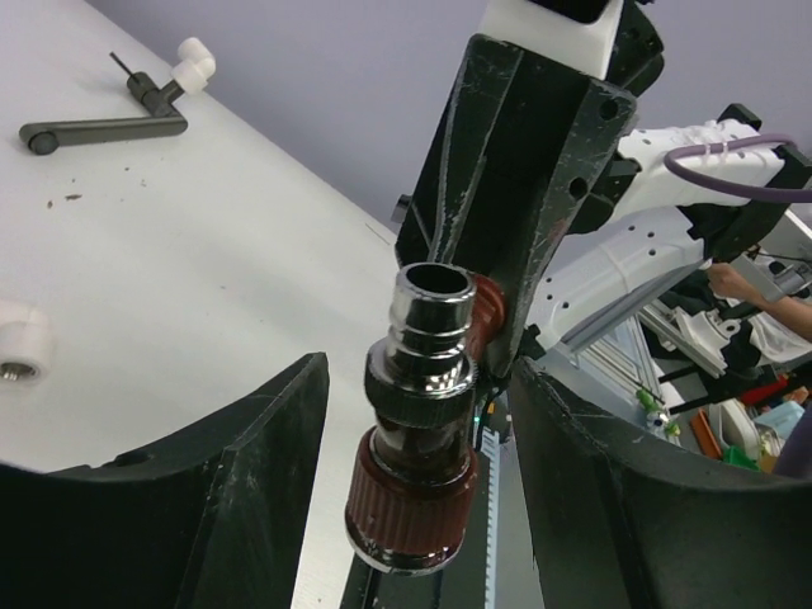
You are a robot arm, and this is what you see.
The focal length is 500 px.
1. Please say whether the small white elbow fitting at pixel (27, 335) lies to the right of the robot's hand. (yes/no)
no
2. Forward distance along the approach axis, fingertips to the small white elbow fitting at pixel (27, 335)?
~118 mm
